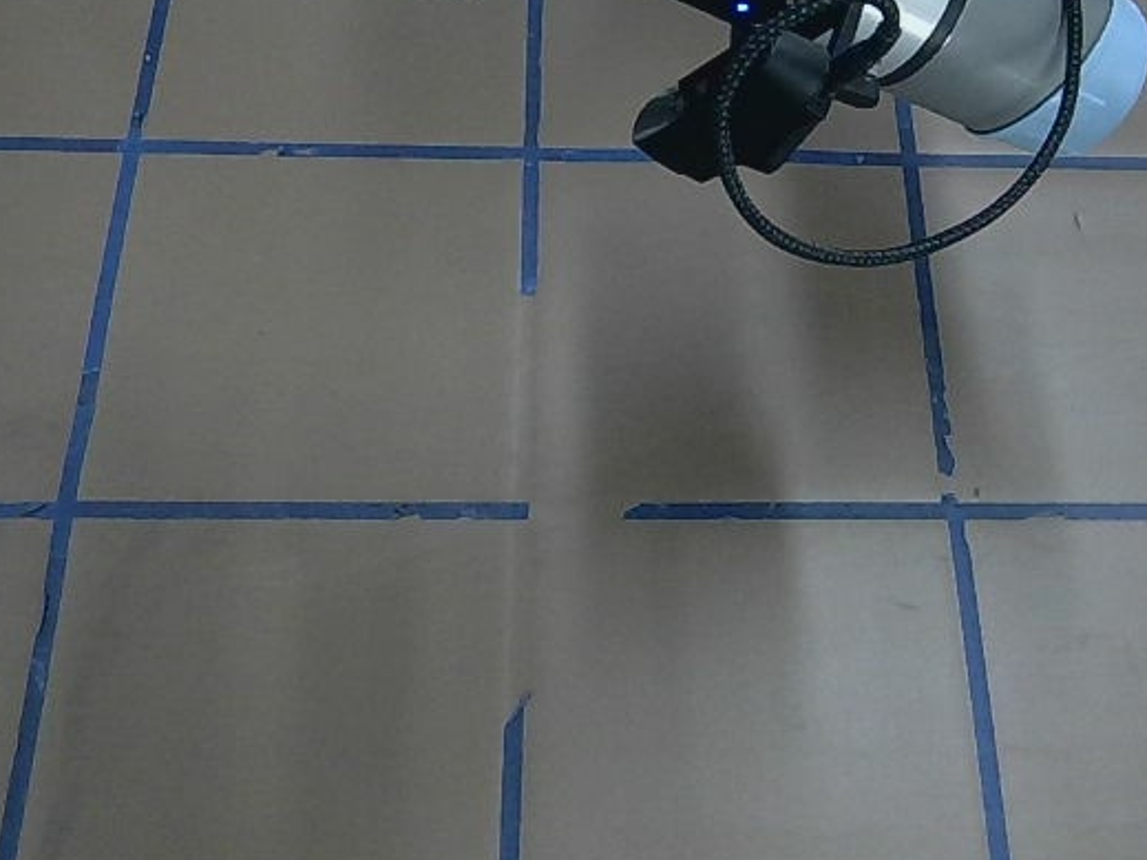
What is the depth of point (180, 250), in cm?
92.5
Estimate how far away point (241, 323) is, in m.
0.903
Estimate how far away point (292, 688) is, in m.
0.798
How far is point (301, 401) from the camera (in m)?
0.879
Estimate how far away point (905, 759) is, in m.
0.795
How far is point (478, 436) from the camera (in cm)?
87.1
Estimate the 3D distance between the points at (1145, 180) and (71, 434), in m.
0.673
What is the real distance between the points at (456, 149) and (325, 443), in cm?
21.1
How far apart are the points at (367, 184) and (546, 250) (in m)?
0.120
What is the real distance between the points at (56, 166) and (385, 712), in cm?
40.3
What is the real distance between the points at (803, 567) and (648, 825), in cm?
16.0
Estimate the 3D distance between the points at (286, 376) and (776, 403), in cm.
28.6
